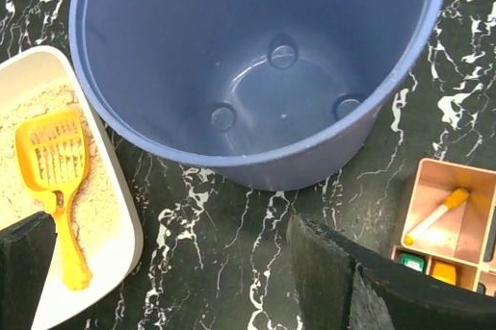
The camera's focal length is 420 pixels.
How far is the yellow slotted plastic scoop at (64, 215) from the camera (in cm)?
57.2
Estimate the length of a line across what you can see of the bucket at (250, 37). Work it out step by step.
Physical size ≈ 21.5 cm
Edge pixels: (74, 63), (412, 63)
Apparent size = 412 − 74 = 338 px
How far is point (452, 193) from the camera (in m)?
0.426
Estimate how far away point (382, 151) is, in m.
0.475
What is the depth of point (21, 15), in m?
0.704
